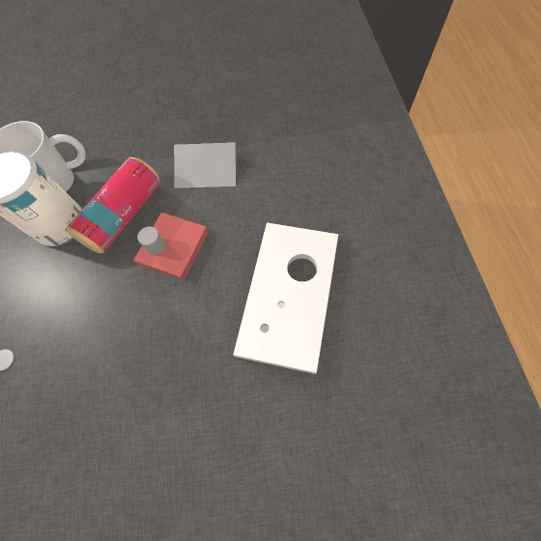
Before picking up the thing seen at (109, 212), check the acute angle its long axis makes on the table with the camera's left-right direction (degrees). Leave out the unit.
61
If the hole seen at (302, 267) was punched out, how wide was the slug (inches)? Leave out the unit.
1.5
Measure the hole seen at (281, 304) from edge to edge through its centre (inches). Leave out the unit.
0.4
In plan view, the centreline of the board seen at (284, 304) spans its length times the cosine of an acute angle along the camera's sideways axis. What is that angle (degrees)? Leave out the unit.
78
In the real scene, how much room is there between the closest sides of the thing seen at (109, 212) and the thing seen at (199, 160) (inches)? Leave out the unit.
0.8
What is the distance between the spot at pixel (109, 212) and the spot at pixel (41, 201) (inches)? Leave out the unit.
2.9
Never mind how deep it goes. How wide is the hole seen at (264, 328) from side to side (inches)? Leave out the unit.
0.4
